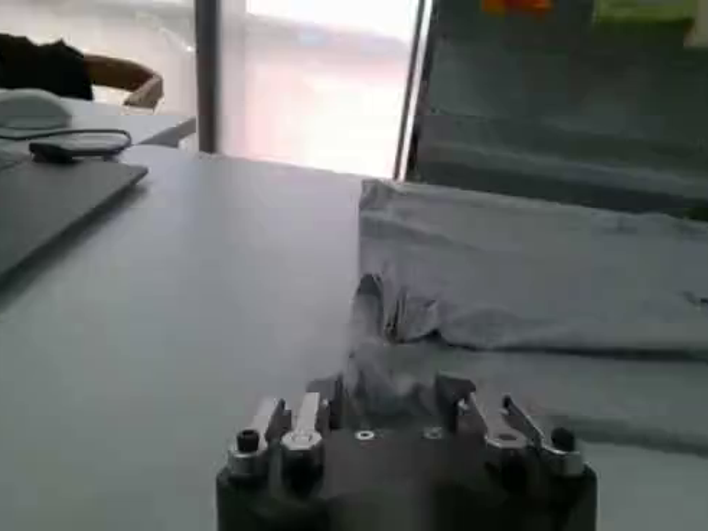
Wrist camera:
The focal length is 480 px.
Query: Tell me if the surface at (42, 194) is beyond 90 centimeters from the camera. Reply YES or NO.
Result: NO.
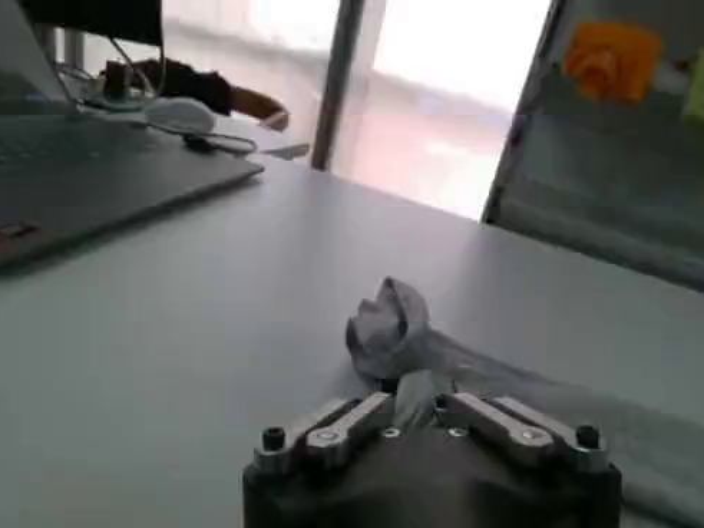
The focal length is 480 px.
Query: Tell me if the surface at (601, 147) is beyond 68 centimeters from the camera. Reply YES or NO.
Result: YES.
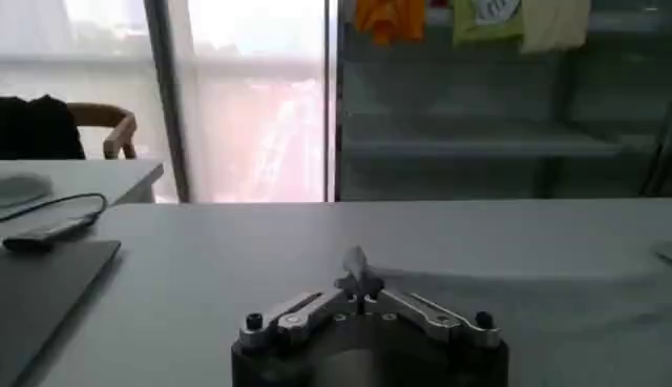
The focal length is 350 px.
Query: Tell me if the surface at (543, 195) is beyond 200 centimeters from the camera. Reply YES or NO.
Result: NO.
